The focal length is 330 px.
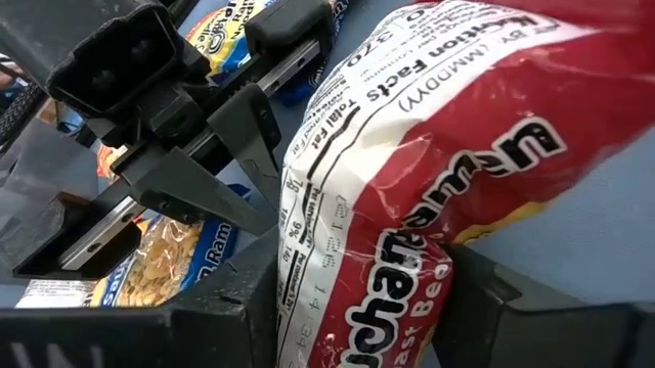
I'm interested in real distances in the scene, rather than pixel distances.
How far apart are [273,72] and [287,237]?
0.137 meters

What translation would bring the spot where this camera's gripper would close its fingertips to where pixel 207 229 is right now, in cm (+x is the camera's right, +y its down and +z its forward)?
(-8.0, 0.9, 8.7)

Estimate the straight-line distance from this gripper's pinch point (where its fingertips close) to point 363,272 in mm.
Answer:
37

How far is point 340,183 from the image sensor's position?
69 mm

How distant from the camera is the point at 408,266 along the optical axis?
71mm

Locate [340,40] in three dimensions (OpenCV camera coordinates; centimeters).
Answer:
(1.1, -11.1, 26.1)

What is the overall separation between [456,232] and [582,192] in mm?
75

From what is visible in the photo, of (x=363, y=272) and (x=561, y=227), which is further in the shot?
(x=561, y=227)

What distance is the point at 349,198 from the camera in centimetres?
6.8

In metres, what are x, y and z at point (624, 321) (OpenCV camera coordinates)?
(0.034, 0.016, 0.038)

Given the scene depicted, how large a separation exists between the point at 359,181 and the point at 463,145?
0.068ft

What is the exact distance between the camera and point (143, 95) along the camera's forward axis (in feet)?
0.499

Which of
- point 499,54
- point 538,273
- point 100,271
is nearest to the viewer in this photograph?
point 499,54

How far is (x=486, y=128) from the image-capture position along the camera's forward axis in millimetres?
61

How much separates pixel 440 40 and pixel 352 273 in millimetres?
53

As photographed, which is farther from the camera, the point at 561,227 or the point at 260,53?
the point at 260,53

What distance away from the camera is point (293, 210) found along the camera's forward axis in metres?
0.078

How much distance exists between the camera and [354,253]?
7.2 centimetres

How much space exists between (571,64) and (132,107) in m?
0.162

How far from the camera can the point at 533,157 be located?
0.063 metres

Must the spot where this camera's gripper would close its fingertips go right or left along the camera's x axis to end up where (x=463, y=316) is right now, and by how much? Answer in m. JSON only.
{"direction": "right", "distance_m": 0.019}

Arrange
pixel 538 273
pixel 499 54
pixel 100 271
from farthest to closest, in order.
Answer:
pixel 100 271 → pixel 538 273 → pixel 499 54

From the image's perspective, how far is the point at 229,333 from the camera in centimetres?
5.4

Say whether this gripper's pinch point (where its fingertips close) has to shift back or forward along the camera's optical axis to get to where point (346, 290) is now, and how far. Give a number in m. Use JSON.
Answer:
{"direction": "back", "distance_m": 0.035}

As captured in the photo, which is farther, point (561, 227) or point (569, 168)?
point (561, 227)

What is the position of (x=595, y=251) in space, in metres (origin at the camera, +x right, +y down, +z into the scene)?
(0.088, 0.023, 0.109)

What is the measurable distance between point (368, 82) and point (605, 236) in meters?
0.097
